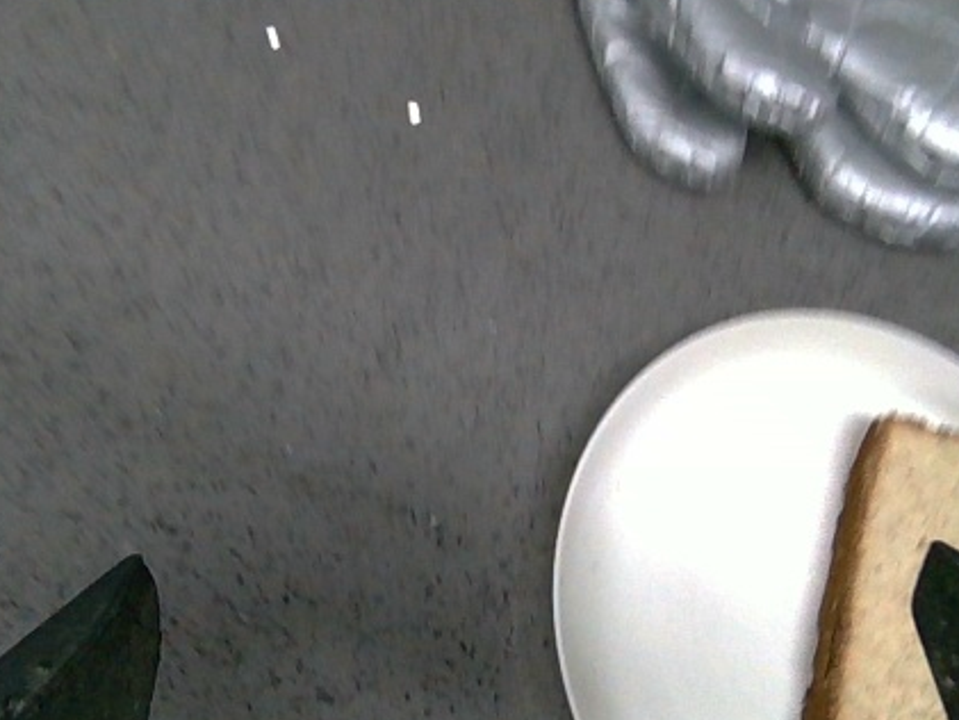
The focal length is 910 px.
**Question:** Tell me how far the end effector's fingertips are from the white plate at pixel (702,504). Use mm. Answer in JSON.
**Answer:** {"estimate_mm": 197}

